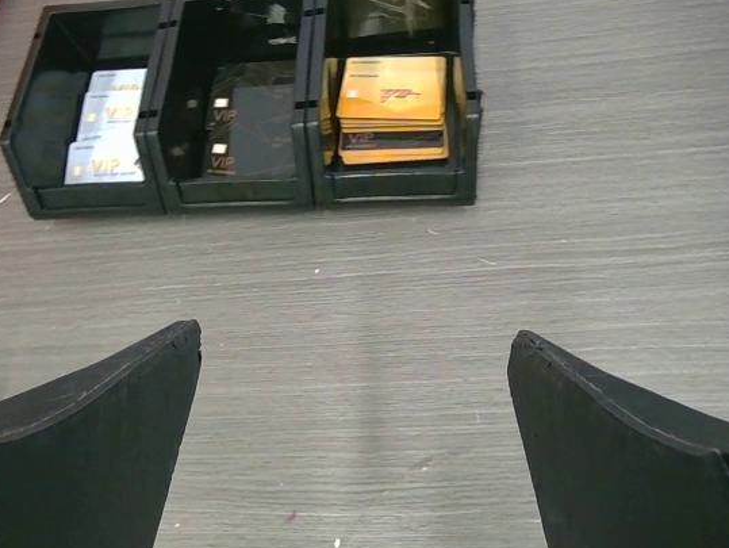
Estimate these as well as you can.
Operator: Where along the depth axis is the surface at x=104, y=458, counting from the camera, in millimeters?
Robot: about 95 mm
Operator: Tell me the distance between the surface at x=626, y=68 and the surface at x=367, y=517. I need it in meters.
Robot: about 0.41 m
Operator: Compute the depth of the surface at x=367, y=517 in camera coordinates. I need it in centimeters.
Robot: about 35 cm
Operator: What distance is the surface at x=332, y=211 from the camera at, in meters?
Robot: about 0.43 m
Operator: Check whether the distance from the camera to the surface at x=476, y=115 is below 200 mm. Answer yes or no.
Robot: no
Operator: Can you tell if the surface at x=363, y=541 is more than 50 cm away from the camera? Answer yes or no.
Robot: no
